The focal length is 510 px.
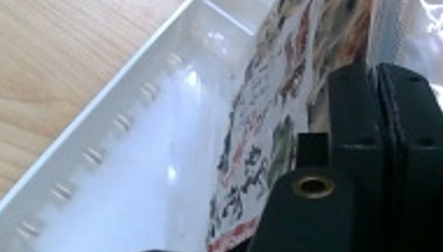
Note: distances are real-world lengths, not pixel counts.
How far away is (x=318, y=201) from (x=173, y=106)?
0.27 metres

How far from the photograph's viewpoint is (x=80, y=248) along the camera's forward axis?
0.31 metres

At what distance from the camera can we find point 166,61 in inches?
13.04

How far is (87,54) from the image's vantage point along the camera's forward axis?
34.4cm

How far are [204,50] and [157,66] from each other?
0.04m

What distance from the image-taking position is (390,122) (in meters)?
0.08

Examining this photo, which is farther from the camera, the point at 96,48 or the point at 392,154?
the point at 96,48

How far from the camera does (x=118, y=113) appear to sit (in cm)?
31.6

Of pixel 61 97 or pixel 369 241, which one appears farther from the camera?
pixel 61 97

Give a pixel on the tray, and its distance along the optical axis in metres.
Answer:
[103,169], 0.322 metres

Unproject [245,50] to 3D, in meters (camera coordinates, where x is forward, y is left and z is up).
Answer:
(0.348, -0.017, 0.052)

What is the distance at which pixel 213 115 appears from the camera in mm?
339

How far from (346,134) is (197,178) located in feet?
0.83

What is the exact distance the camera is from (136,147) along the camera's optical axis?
329 mm

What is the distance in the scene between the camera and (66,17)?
1.146 feet

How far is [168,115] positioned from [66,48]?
0.08 meters

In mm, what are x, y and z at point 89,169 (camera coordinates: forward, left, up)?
(318, 74, -24)
